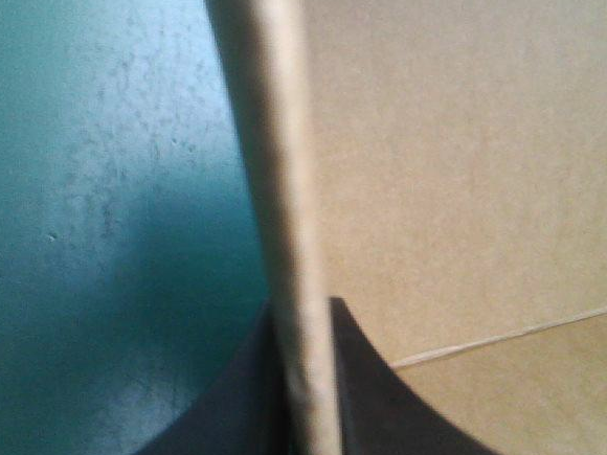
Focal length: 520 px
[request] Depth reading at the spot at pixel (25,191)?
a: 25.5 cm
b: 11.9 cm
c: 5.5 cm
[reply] a
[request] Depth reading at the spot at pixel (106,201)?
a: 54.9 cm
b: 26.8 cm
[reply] b
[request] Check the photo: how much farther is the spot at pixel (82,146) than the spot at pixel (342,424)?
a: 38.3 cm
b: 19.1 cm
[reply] b
